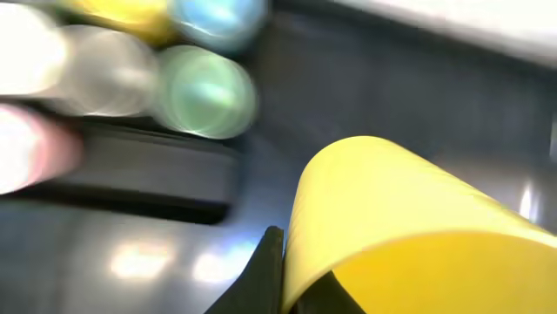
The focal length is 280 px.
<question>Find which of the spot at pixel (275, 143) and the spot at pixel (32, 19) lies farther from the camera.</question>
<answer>The spot at pixel (275, 143).</answer>
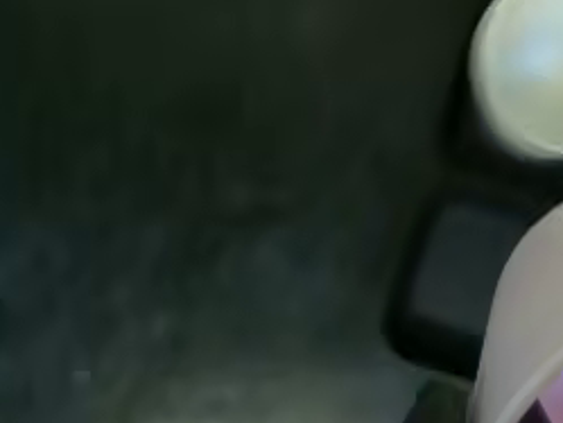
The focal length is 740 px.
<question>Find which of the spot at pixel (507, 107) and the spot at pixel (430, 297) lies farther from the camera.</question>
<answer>The spot at pixel (430, 297).</answer>
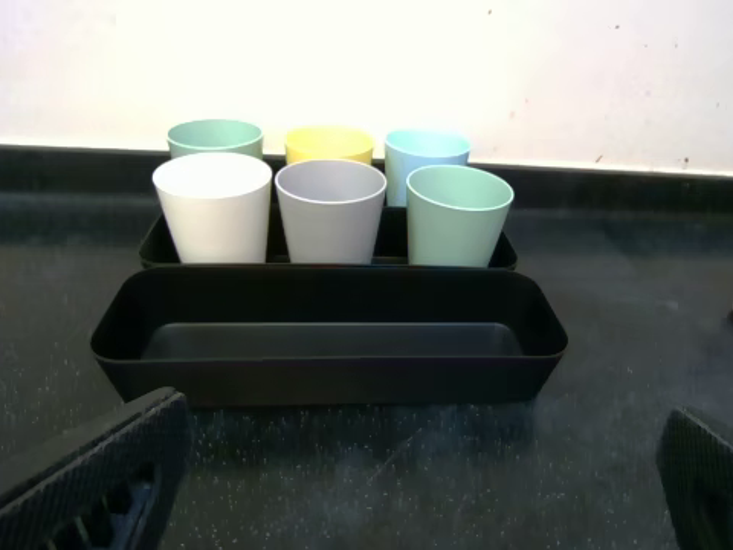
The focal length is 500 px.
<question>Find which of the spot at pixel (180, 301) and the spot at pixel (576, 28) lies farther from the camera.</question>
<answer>The spot at pixel (576, 28).</answer>
